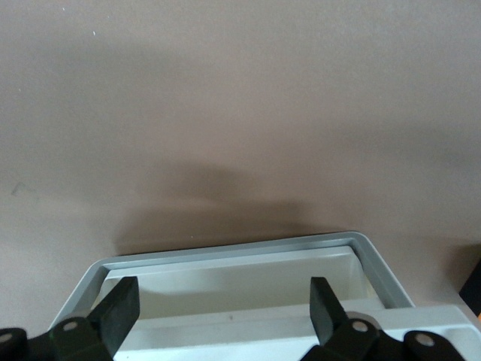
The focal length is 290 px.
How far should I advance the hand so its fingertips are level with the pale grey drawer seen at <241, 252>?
5.1 inches
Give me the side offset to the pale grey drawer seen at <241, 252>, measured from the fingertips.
0.3 inches right
